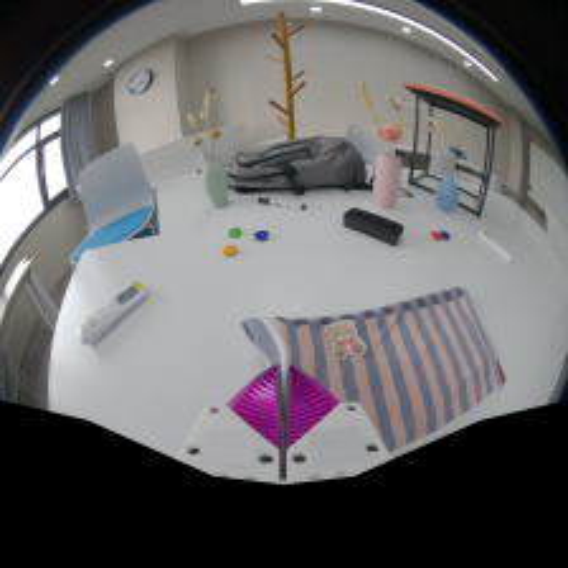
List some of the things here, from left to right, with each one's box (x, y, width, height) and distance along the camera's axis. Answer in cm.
- blue white chair: [71, 142, 84, 124], 80.7 cm
- white remote control: [76, 281, 74, 64], 26.1 cm
- green vase: [203, 160, 25, 48], 53.8 cm
- gray backpack: [226, 134, 144, 61], 58.8 cm
- striped cloth bag: [243, 289, 262, 162], 21.2 cm
- blue white chair: [345, 124, 38, 41], 134.1 cm
- pink vase: [373, 152, 28, 56], 50.6 cm
- blue white chair: [429, 152, 25, 26], 171.1 cm
- blue vase: [436, 172, 23, 41], 52.9 cm

